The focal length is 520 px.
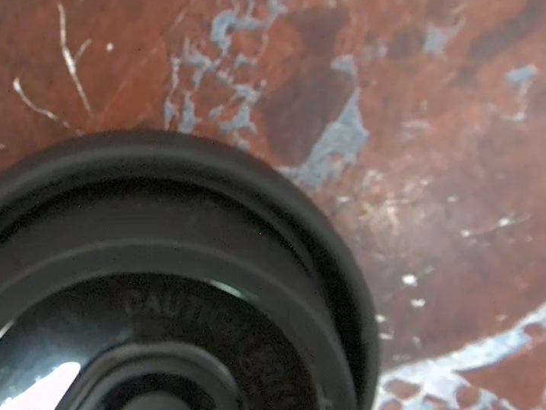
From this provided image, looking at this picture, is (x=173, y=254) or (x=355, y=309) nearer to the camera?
(x=173, y=254)

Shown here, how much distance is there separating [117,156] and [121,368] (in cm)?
3.2

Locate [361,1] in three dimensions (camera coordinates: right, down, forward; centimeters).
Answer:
(1.3, -3.1, 9.1)

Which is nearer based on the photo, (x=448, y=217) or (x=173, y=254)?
(x=173, y=254)

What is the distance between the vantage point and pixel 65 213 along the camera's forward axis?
0.260 ft

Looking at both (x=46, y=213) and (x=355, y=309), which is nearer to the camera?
(x=46, y=213)

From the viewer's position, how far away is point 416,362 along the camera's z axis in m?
0.12

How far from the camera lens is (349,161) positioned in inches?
3.95

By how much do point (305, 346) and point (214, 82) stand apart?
4.3cm

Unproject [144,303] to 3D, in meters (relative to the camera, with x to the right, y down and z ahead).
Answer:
(-0.020, 0.014, 0.079)

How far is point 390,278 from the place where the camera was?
0.11 metres

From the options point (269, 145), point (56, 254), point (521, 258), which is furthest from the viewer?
point (521, 258)

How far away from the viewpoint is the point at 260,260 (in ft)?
0.28

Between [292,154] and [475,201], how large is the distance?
3.5 centimetres

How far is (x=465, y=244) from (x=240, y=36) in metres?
0.06

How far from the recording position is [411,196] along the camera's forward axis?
0.11 metres

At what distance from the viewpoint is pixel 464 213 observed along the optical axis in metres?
0.11

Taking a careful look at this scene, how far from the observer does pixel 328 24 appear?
9.0 centimetres

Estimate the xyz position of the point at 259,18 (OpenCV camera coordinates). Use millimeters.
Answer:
(-3, -29, 87)

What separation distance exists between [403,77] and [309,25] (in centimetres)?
1.9

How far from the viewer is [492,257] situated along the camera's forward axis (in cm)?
11.5

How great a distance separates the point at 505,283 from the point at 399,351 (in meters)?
0.02

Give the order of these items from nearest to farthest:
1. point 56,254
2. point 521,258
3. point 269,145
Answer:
point 56,254 → point 269,145 → point 521,258
